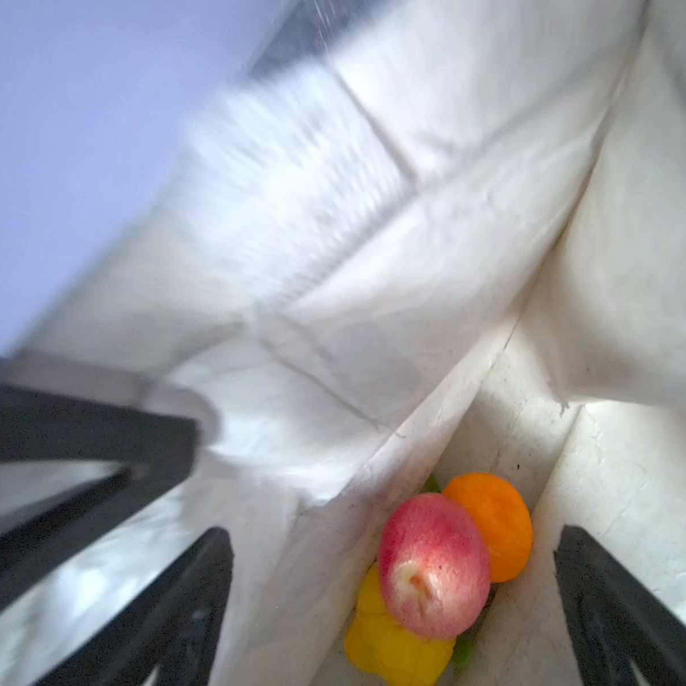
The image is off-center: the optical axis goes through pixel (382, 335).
<question>in camera coordinates (x forward, y right, z up), what is the position of the red apple? use cm.</question>
<answer>18.9, 2.1, -10.2</answer>
